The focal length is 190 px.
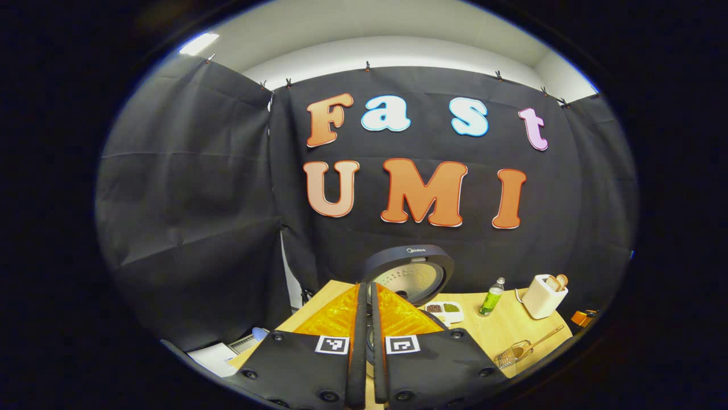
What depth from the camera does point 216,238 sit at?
592mm

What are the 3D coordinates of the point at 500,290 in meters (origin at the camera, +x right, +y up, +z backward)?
(0.494, -0.338, -0.462)

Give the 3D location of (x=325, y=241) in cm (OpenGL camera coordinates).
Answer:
(-22.2, -20.6, -99.1)

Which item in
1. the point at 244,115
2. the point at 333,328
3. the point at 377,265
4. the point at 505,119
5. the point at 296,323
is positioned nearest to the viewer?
the point at 333,328

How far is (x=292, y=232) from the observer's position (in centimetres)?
104.8

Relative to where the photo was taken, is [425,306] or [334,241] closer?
[425,306]

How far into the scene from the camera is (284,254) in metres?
1.059

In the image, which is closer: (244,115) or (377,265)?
(377,265)

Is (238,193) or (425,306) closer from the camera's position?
(425,306)

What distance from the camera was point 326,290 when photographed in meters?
0.798

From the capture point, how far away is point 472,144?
0.658m

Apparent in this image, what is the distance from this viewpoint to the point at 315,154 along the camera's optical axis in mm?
880

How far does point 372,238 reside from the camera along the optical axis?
85.5 cm

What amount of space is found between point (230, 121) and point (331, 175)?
651 millimetres

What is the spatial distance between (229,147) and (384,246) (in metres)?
0.944

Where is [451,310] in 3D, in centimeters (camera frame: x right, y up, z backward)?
(35.2, -46.9, -57.1)

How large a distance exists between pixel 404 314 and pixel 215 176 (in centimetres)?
88.4

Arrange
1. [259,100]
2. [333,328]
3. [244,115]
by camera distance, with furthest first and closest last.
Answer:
1. [259,100]
2. [244,115]
3. [333,328]

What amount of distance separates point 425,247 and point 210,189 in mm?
836

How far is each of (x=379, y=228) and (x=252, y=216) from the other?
0.656 m

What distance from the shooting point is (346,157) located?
32.55 inches

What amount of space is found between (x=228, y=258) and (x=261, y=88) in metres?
1.149

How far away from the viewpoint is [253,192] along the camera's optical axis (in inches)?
33.19
